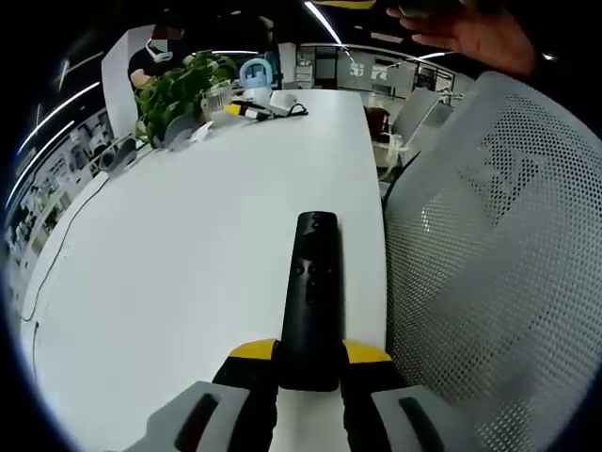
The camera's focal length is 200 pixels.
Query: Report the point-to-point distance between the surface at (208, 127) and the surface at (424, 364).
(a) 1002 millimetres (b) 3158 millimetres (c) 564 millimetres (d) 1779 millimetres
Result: c
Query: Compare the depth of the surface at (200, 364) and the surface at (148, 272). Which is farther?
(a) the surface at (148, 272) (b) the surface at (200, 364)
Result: a
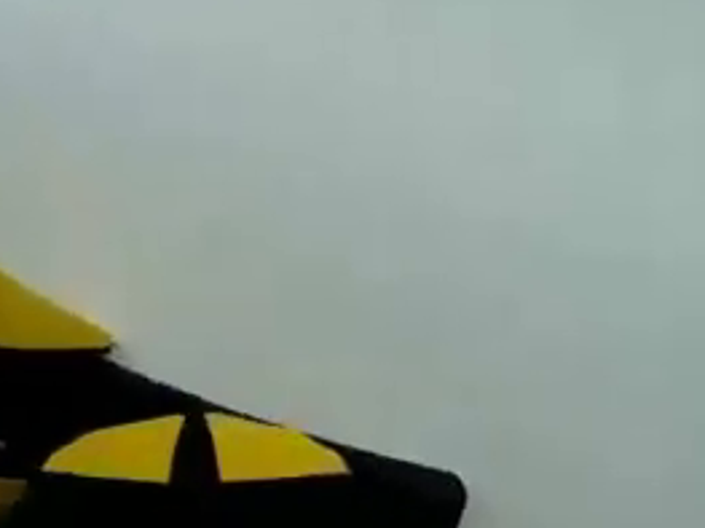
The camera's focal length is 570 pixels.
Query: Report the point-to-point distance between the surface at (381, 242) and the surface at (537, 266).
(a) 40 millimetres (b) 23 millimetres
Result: a
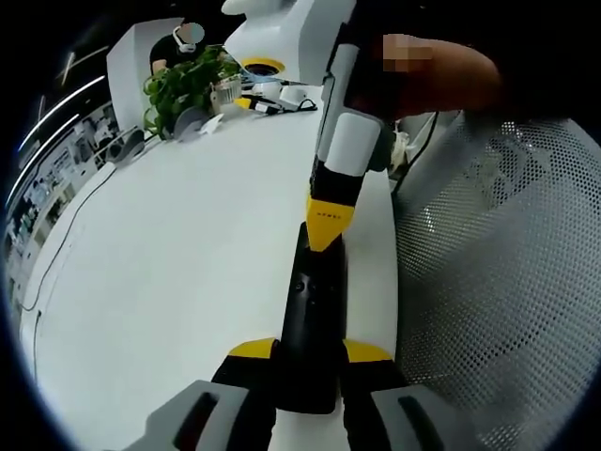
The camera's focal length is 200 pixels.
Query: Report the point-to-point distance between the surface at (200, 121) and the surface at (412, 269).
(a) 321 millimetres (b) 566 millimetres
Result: b
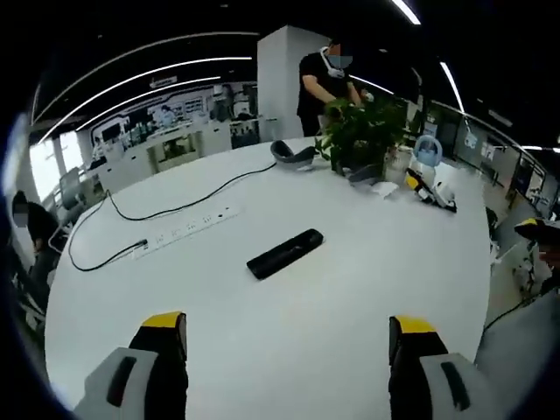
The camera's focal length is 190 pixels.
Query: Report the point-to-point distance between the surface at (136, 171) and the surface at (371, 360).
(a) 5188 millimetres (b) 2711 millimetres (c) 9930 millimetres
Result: b
